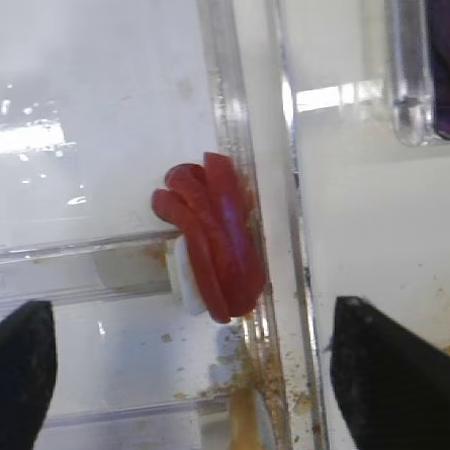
(1) Is the reddish slice located at (168, 206) leftwards compared to the claw? True or false?
Solution: true
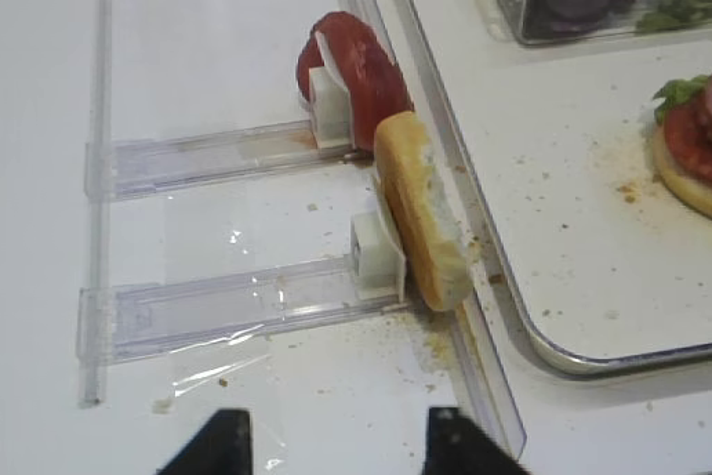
(2) Is the reddish slice located at (701, 158) leftwards compared to the claw? True or false?
Solution: false
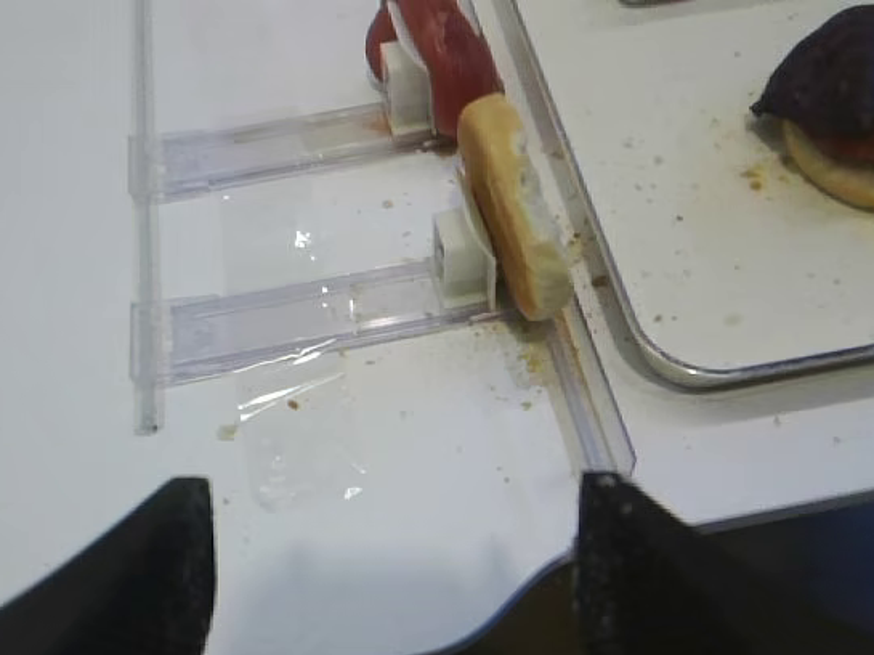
(3) Is the dark purple cabbage leftwards compared to the claw? True or false?
Solution: false
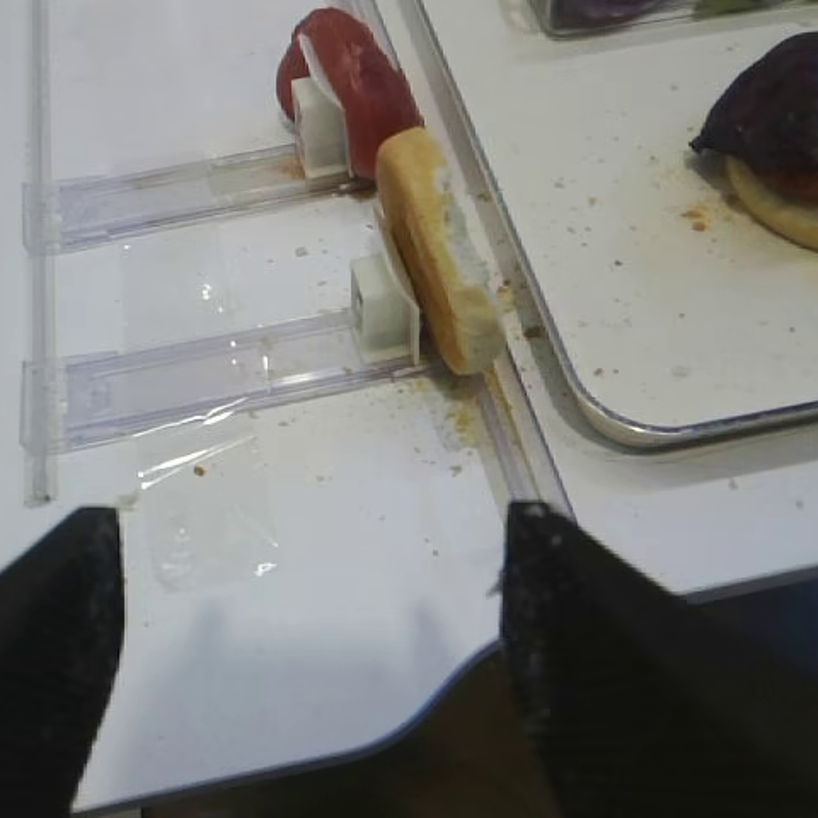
(4) Is the reddish slice located at (370, 89) leftwards compared to the claw? True or false?
Solution: false
